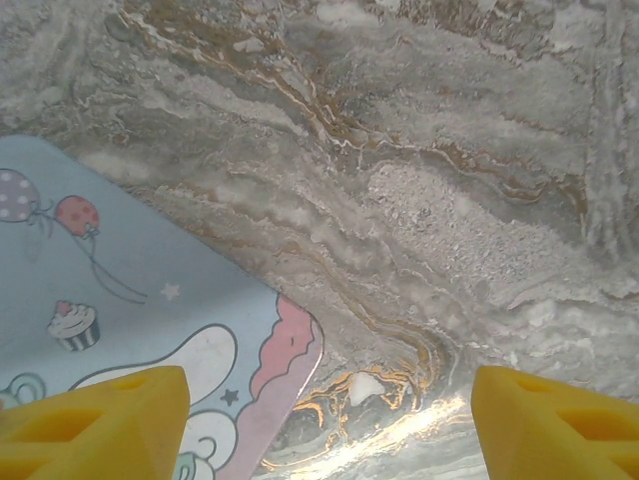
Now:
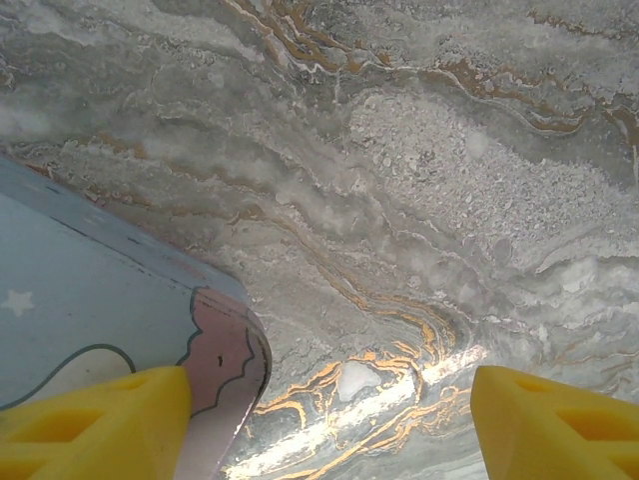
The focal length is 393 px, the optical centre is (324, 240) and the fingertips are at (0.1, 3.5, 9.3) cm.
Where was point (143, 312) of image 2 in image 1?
[246, 304]
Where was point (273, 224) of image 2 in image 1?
[307, 258]
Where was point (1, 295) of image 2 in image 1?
[161, 285]
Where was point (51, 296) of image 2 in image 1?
[190, 288]
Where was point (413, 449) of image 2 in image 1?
[409, 452]
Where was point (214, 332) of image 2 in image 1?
[289, 321]
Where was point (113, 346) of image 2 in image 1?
[225, 325]
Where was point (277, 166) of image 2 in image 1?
[313, 213]
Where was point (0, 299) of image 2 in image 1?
[160, 288]
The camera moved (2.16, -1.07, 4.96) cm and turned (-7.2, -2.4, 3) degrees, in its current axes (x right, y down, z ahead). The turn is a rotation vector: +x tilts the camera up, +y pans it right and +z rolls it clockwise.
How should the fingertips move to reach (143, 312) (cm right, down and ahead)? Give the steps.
Match in image 1: (246, 304)
Lens distortion: small
Corrected for the turn = (246, 304) rotated by (7.2, 2.4, -3) degrees = (266, 257)
Disparity in x = 266 - 143 = 123 px
Pixels from centre = 266 - 324 = -58 px
Depth = (focal length * move right - pixels from centre * move ahead) / disparity = (393 * 2.16 - (-58) * 4.96) / 123 = (848.88 - (-287.68)) / 123 = 1136.56 / 123 = 9.2 cm
Right of the camera = (x - centre x) * depth / focal length = (143 - 324) * 9.2 / 393 = -4.2 cm
Down from the camera = (y - centre y) * depth / focal length = (312 - 240) * 9.2 / 393 = 1.7 cm
Offset = (right, down, depth) - fingertips = (-4.2, 1.7, 9.2) - (0.1, 3.5, 9.3) = (-4.3, -1.8, -0.1) cm
If I closed now, would that point be between the fingertips? maybe
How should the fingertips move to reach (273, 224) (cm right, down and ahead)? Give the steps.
Match in image 1: (307, 258)
Lens distortion: small
Corrected for the turn = (307, 258) rotated by (7.2, 2.4, -3) degrees = (323, 209)
Disparity in x = 323 - 273 = 50 px
Pixels from centre = 323 - 324 = -1 px
Depth = (focal length * move right - pixels from centre * move ahead) / disparity = (393 * 2.16 - (-1) * 4.96) / 50 = (848.88 - (-4.96)) / 50 = 853.84 / 50 = 17.1 cm
Right of the camera = (x - centre x) * depth / focal length = (273 - 324) * 17.1 / 393 = -2.2 cm
Down from the camera = (y - centre y) * depth / focal length = (224 - 240) * 17.1 / 393 = -0.7 cm
Offset = (right, down, depth) - fingertips = (-2.2, -0.7, 17.1) - (0.1, 3.5, 9.3) = (-2.3, -4.2, 7.8) cm
If I closed now, would that point be between the fingertips? no
